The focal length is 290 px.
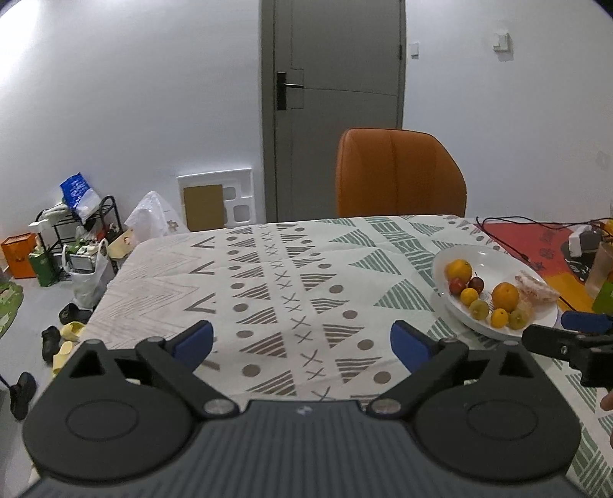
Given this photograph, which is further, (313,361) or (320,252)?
(320,252)

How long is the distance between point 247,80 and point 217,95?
0.186 meters

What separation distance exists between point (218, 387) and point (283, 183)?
1.573 metres

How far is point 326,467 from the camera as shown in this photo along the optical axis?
4.1 cm

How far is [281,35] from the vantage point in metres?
1.243

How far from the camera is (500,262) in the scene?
1.249ft

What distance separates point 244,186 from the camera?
5.432ft

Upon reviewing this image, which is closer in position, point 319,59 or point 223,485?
point 223,485

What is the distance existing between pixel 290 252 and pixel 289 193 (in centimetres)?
135.0

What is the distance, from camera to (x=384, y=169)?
796 millimetres

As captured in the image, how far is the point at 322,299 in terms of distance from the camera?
0.355 metres

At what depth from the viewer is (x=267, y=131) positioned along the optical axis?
1.532 metres

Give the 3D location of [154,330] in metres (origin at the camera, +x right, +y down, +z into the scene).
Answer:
(-0.179, 0.089, 0.302)

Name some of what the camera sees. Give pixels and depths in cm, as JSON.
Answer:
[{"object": "patterned cloth", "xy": [276, 276], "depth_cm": 39.3}, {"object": "grey door", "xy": [333, 96], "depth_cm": 148.4}, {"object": "orange chair", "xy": [400, 172], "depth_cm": 82.8}]

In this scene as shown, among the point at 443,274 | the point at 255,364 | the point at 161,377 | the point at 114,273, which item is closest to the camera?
the point at 161,377

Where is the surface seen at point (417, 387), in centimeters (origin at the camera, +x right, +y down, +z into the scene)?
(3.0, 3.5, 6.6)

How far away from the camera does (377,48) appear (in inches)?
53.01

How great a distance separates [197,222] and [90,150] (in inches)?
35.09
